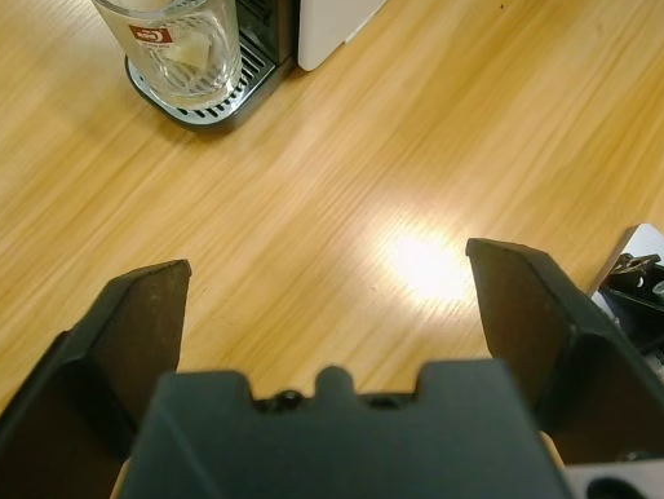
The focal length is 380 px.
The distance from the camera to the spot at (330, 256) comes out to 28.1 cm.
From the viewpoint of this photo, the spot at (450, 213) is 30.0 cm away.
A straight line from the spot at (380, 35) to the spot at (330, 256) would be 18.2 cm long.
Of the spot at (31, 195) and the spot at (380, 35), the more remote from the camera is the spot at (380, 35).
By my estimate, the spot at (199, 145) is 28.4 cm from the camera.
